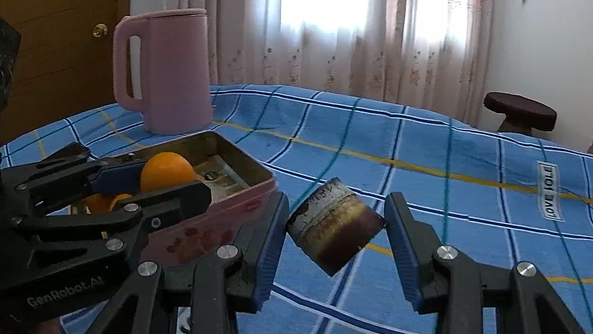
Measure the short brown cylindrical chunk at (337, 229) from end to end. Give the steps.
Physical span: about 2.9 cm
Edges: (305, 199), (360, 250)
Span in pixels = sqrt((360 - 305)^2 + (250 - 199)^2) = 75 px
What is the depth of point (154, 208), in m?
0.101
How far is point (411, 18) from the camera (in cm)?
152.1
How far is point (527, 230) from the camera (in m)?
0.238
